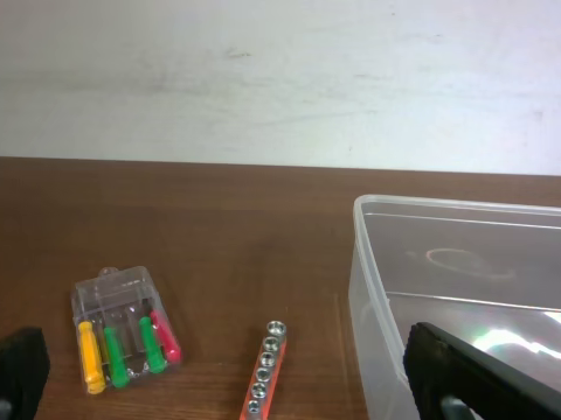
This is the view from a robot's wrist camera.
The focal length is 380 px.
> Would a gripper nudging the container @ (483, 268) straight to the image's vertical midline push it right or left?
Left
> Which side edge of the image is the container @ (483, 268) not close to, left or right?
Left
